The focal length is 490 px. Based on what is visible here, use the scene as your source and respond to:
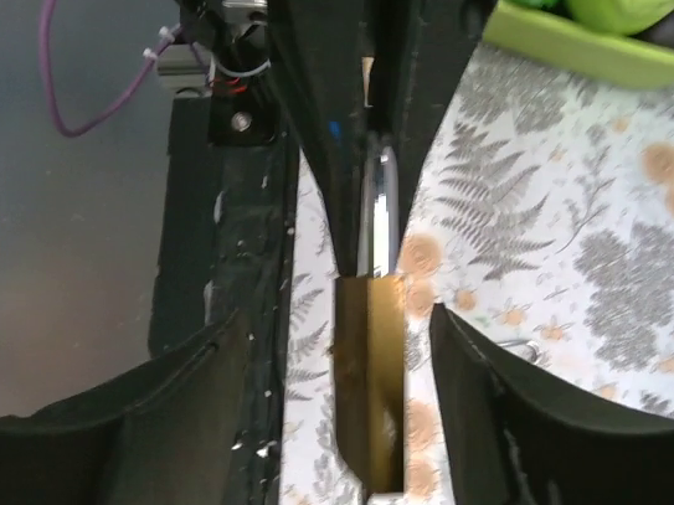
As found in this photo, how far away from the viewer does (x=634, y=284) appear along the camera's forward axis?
0.41 meters

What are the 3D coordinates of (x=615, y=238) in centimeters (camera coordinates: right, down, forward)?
(24.5, -1.2, 42.3)

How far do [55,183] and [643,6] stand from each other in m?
0.55

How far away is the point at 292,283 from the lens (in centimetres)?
45.0

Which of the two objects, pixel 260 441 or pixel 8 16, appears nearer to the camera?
pixel 260 441

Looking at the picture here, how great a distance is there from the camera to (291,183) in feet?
1.56

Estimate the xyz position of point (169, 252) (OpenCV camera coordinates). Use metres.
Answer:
(-0.161, 0.000, 0.470)

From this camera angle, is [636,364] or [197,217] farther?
[197,217]

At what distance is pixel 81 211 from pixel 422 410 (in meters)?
0.38

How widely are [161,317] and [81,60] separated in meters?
0.31

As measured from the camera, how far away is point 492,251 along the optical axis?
433 millimetres

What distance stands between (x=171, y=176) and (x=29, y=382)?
23.6 cm

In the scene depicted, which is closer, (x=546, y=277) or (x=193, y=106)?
(x=546, y=277)

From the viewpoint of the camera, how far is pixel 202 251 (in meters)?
0.47

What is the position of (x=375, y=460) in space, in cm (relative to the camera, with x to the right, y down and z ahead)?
(0.9, 4.7, 11.0)

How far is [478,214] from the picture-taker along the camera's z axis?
17.43 inches

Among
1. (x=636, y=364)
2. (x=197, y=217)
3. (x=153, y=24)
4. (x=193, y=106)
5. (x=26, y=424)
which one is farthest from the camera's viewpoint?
(x=153, y=24)

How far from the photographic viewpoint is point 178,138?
19.66 inches

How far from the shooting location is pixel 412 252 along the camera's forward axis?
0.44m

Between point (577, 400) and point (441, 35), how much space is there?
85 millimetres

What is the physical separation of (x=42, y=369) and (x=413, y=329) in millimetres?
349

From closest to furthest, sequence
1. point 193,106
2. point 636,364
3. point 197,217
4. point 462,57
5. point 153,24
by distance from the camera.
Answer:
1. point 462,57
2. point 636,364
3. point 197,217
4. point 193,106
5. point 153,24

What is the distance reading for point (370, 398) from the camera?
0.365 ft
